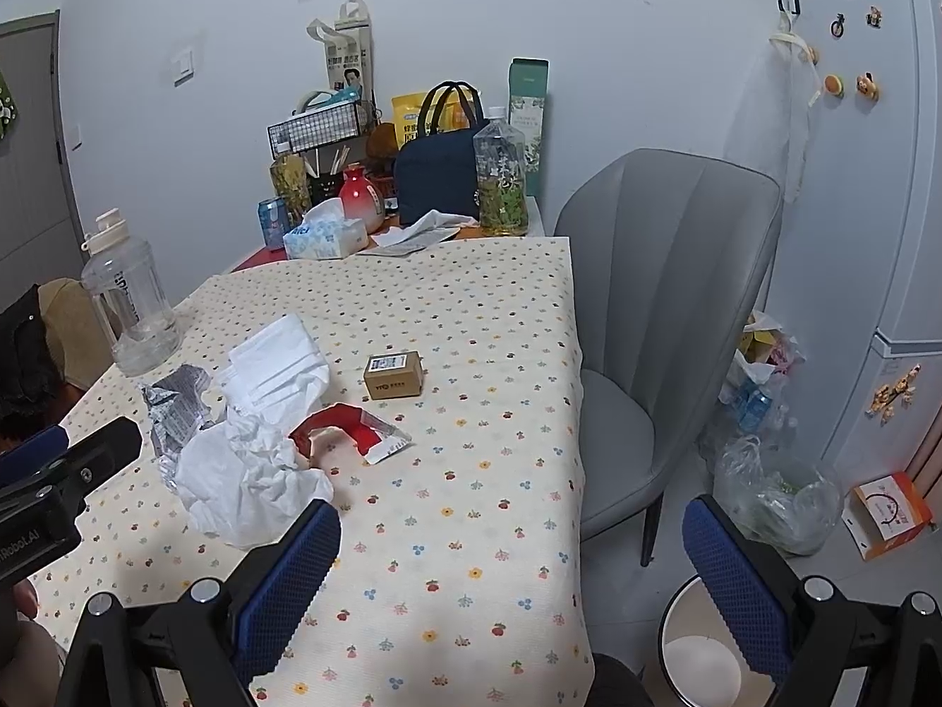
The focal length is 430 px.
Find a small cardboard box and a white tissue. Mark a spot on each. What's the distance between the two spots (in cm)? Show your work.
Small cardboard box: pixel (389, 373), depth: about 36.4 cm
White tissue: pixel (245, 489), depth: about 23.6 cm
Gap across the image: about 10.1 cm
Depth gap = 36.4 - 23.6 = 12.8 cm
Straight-line distance = sqrt(gap across the image^2 + depth gap^2) = sqrt(10.1^2 + 12.8^2) = 16.3 cm
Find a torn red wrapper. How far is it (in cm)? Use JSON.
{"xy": [374, 434], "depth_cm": 32.9}
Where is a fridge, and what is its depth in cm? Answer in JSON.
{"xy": [852, 240], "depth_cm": 75.1}
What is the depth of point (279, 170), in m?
0.819
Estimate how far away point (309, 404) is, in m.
0.329
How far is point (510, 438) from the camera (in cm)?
32.9
